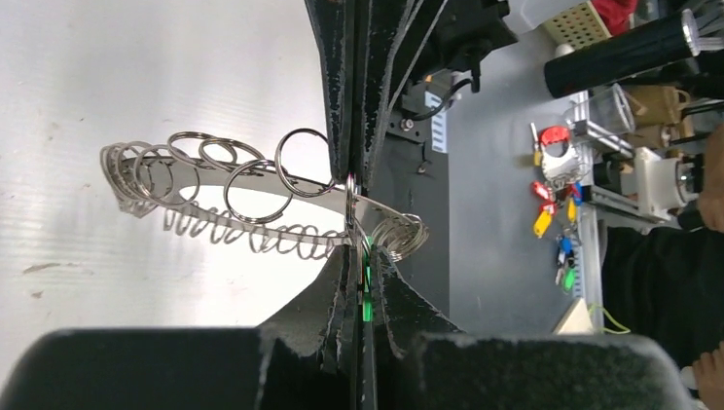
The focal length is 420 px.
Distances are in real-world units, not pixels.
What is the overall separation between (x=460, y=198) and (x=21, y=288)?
1.422ft

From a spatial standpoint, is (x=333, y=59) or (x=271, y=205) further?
(x=271, y=205)

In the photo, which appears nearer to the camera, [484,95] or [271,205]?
[271,205]

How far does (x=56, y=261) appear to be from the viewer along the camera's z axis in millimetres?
264

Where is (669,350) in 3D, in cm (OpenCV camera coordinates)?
(61.8, 29.1, 83.0)

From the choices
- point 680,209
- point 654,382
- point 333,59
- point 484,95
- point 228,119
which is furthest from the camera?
point 680,209

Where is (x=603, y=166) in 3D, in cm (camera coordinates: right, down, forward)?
(48.8, -7.9, 83.7)

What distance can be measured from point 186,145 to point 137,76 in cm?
5.8

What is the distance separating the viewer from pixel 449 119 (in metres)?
0.537

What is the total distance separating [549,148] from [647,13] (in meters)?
3.384

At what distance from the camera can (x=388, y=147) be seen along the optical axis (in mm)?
461

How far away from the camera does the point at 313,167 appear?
1.295 ft

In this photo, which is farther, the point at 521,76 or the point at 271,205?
the point at 521,76

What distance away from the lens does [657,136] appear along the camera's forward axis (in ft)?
10.362

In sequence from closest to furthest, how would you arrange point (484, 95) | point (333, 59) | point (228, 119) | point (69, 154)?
point (333, 59)
point (69, 154)
point (228, 119)
point (484, 95)

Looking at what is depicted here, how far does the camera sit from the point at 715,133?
0.878m

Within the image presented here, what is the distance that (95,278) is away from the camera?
0.906ft

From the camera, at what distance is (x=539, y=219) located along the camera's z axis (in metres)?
0.649

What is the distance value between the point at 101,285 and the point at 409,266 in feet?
0.937

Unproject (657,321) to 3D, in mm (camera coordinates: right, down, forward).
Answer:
(608, 240, 850)

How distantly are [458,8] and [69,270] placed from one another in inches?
15.43

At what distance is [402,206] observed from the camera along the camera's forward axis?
0.464 meters

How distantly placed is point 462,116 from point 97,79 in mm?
413
